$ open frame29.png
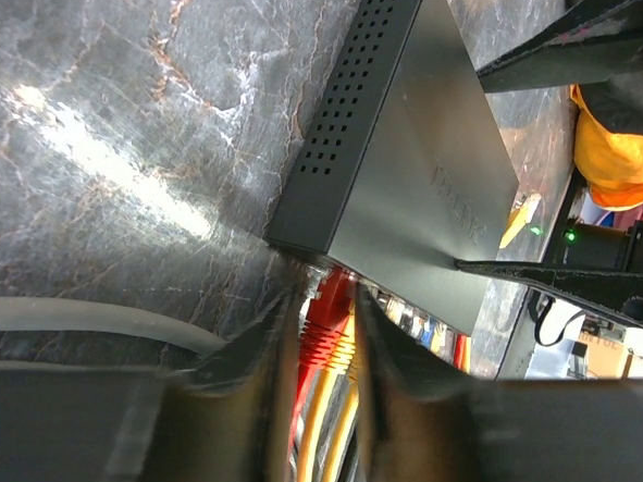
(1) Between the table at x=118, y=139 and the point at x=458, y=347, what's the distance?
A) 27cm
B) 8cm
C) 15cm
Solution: A
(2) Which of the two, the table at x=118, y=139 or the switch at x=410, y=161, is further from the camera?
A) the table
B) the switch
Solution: B
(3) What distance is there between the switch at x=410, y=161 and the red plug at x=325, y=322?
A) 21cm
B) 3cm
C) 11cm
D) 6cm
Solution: D
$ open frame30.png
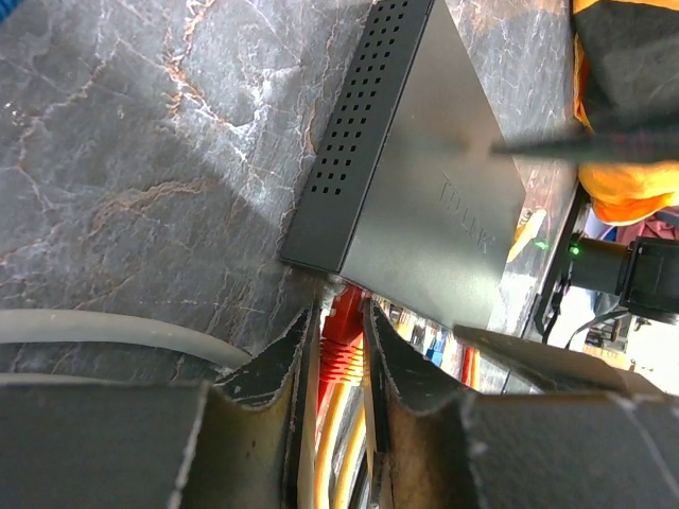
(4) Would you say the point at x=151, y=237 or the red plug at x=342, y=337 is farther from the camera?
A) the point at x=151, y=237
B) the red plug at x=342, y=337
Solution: B
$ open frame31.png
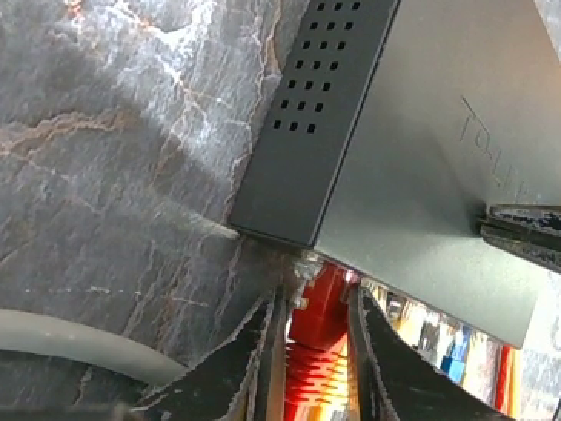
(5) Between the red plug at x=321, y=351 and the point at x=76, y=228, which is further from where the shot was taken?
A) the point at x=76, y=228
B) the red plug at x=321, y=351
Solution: B
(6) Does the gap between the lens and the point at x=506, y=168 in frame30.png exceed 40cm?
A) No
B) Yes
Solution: A
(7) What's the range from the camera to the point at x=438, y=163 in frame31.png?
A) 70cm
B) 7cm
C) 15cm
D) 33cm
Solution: C
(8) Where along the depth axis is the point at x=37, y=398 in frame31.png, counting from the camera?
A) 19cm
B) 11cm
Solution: B
